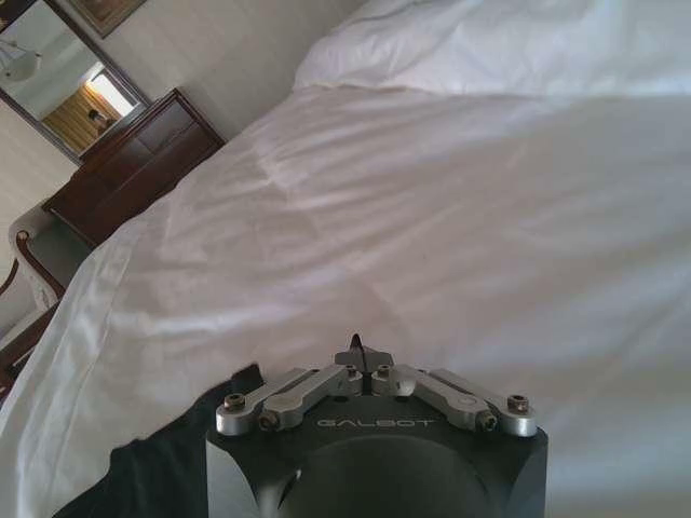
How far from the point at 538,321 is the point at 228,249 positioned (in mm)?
489

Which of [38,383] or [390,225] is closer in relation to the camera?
[390,225]

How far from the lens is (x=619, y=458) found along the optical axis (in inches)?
6.98

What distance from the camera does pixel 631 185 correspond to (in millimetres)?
266

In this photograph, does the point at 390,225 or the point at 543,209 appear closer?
the point at 543,209

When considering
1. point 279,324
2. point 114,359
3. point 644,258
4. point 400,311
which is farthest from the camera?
point 114,359

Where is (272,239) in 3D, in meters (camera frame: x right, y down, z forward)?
(-0.092, -0.032, 0.575)

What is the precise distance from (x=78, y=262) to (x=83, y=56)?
139.1cm

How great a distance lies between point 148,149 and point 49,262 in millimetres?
948

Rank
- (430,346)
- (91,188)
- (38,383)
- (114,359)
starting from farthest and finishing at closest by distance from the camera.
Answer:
1. (91,188)
2. (38,383)
3. (114,359)
4. (430,346)

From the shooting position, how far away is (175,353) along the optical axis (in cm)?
50.9

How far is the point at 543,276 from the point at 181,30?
132.59 inches

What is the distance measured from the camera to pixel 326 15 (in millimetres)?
3153

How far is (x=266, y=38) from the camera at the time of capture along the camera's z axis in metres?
3.098

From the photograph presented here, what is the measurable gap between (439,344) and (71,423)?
0.485 meters

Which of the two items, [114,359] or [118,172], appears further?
[118,172]

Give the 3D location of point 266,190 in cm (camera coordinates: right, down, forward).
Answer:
(-13.1, -12.7, 74.4)

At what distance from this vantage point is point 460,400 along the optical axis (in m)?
0.123

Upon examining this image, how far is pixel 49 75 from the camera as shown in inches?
109.98

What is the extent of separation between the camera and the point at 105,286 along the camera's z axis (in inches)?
36.58

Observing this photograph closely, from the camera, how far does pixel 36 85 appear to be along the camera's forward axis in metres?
2.791

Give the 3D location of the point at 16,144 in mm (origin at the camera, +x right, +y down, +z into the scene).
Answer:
(-2245, -821, 2903)

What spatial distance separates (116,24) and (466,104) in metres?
3.156
